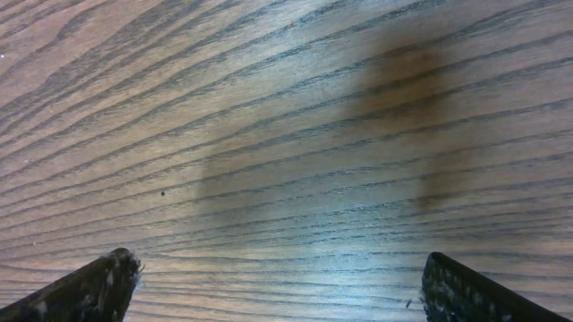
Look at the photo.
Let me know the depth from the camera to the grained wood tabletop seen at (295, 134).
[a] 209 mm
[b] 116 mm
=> b
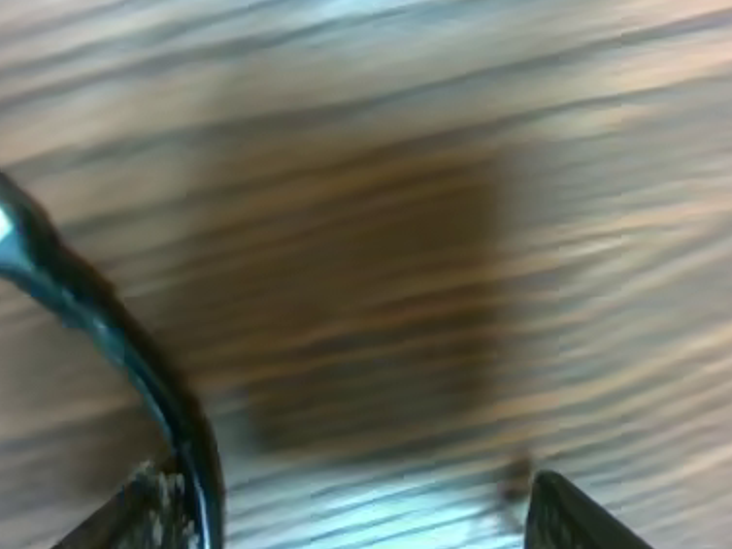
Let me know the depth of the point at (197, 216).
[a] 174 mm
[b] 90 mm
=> b
